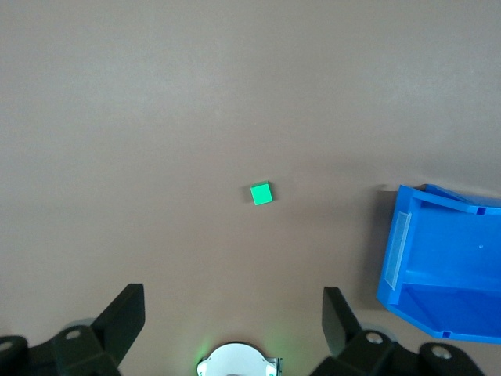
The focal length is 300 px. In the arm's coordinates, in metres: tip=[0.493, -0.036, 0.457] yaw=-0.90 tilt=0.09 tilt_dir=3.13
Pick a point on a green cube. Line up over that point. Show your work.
Green cube: at (260, 191)
Spot straight below the gripper: (260, 187)
Error right in the picture ≈ -0.001 m
Error up in the picture ≈ -0.008 m
Picture right, in the arm's axes = (cos(yaw), sin(yaw)) = (cos(-0.90), sin(-0.90)) = (0.622, -0.783)
Picture up, in the arm's axes = (-sin(yaw), cos(yaw)) = (0.783, 0.622)
Move = error right · picture right + error up · picture up = -0.001 · (0.622, -0.783) + (-0.008) · (0.783, 0.622) = (-0.007, -0.004) m
Target = tip + move = (0.493, -0.036) + (-0.007, -0.004) = (0.486, -0.040) m
Length of the move = √((-0.007)² + (-0.004)²) = 0.008 m
Lined up before moving (within 0.02 m)? 0.008 < 0.02, so yes
